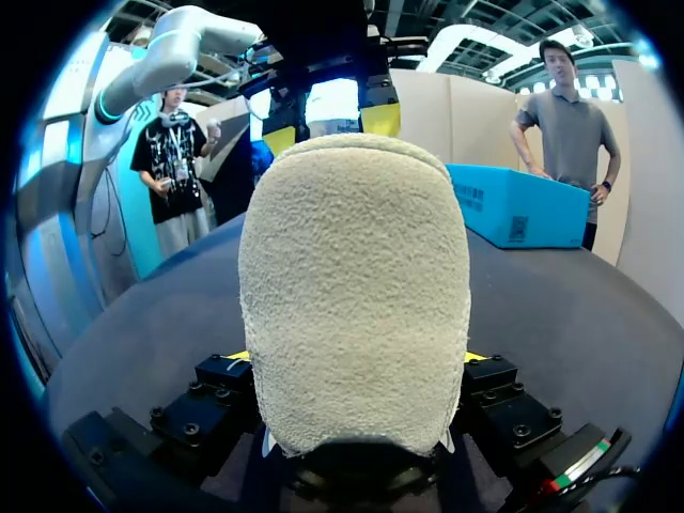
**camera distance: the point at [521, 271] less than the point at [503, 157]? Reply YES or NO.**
YES

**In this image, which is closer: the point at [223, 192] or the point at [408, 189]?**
The point at [408, 189] sits closer.

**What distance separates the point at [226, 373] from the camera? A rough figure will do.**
Maybe 0.07 m.

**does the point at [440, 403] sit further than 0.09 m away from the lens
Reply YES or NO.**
NO

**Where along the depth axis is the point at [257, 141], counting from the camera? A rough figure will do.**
I'd estimate 1.53 m.

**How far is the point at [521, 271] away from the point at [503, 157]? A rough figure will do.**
It's about 2.15 m.

